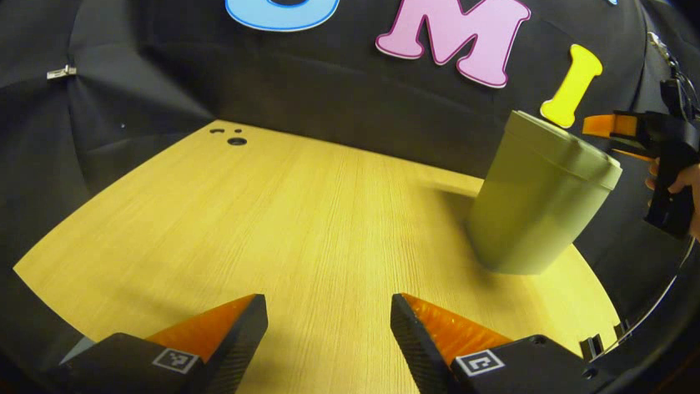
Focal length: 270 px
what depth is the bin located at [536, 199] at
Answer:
335 millimeters
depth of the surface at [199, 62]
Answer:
553 millimeters
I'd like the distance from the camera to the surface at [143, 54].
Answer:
478 millimeters
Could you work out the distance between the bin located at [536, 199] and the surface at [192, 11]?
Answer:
877 millimeters
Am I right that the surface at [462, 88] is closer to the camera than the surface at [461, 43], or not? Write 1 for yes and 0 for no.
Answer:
0
